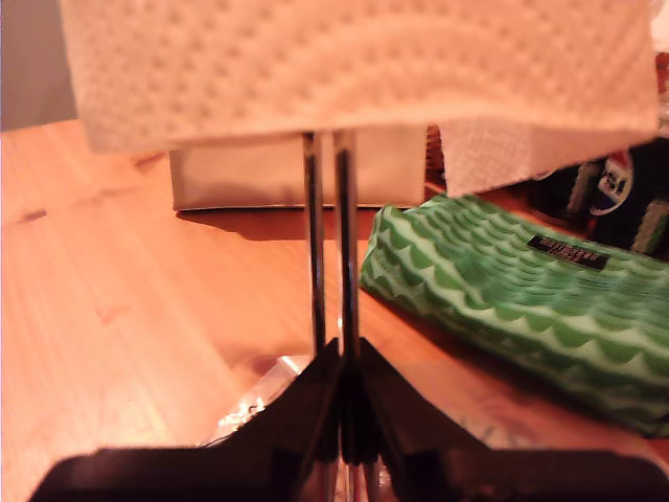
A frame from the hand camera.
Depth ordering question: the point at column 290, row 415 in front of the point at column 226, row 42 relative to the camera? True or false?
false
Depth ordering question: the roll at pixel column 356, row 63 in front of the point at column 257, row 305 relative to the camera? True or false?
true
Depth ordering question: the point at column 308, row 465 in front of the point at column 546, row 401 relative to the camera? True or false?
true
Depth ordering question: the point at column 6, row 159 in front of the point at column 423, row 281 relative to the camera? True or false?
false
